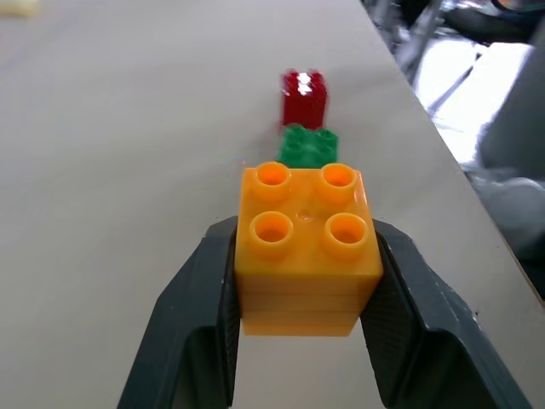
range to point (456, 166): 22.6 centimetres
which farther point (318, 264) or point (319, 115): point (319, 115)
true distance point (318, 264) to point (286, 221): 1.2 centimetres
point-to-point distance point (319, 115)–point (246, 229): 17.3 centimetres
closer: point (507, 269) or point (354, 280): point (354, 280)
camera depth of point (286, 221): 7.4 centimetres
